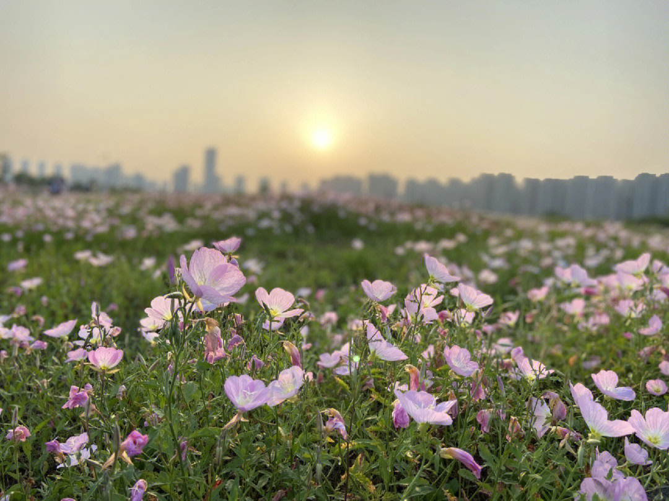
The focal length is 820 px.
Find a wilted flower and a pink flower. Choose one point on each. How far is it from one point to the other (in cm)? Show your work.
Wilted flower: at (462, 459), depth: about 64.7 cm
Pink flower: at (211, 277), depth: about 64.7 cm
Difference in the image plane: about 24.5 cm
Depth difference = 64.7 - 64.7 = 0.0 cm
Total distance = sqrt(difference in the image plane^2 + depth difference^2) = sqrt(24.5^2 + 0.0^2) = 24.5 cm
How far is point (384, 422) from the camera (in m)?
0.668
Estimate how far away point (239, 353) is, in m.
0.676
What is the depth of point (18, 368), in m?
0.718
